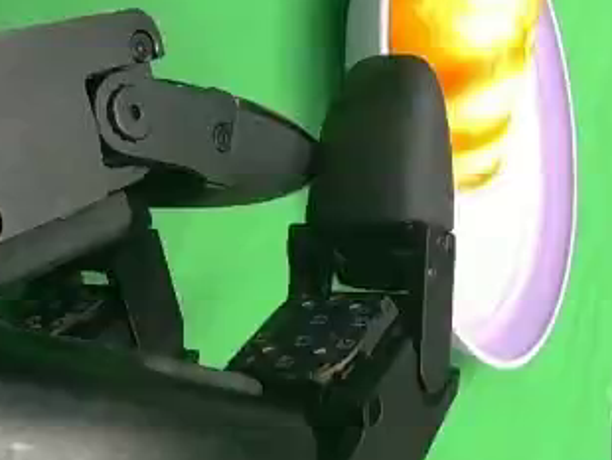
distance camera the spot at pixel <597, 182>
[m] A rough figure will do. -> In camera coordinates, the spot at pixel <597, 182> has a depth of 0.42 m.
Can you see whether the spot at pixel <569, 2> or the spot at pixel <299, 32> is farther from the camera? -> Ranking the spot at pixel <569, 2> and the spot at pixel <299, 32> by depth, the farther comes out as the spot at pixel <569, 2>.
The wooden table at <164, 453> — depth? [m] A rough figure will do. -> There isn't a wooden table in this view.
